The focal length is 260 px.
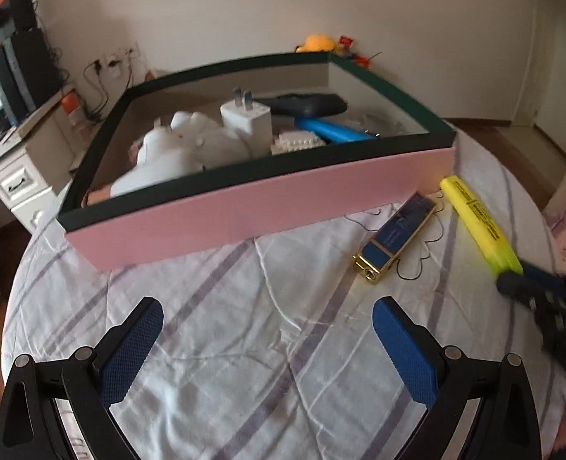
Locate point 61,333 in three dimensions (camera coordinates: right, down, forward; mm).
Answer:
(-148, 72, 113)

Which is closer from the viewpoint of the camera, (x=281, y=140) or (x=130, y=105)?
(x=281, y=140)

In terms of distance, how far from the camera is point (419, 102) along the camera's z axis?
0.564ft

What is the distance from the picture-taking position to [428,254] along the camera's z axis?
15.0 cm

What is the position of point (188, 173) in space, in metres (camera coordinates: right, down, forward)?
(-0.050, -0.030, 0.128)

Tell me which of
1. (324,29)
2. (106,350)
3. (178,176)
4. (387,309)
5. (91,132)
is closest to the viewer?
(106,350)

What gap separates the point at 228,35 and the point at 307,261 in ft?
3.906

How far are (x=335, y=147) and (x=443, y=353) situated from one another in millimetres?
111

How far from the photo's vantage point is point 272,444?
88mm

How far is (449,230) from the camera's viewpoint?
161 millimetres

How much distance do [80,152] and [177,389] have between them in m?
1.146

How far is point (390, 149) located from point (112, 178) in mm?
214

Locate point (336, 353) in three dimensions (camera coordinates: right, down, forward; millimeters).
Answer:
(28, 63, 118)

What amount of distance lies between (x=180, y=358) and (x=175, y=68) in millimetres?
1233

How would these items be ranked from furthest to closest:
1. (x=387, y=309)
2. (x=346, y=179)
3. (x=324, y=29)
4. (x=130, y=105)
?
(x=324, y=29), (x=130, y=105), (x=346, y=179), (x=387, y=309)

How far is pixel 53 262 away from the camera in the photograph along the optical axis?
14.9cm

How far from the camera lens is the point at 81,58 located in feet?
2.238

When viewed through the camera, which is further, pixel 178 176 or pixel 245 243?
pixel 245 243

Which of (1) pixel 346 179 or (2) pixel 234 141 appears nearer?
(1) pixel 346 179

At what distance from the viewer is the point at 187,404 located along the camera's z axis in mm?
99

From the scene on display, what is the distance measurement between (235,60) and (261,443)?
363 millimetres

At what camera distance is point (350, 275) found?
0.477 ft

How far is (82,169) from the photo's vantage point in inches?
5.60
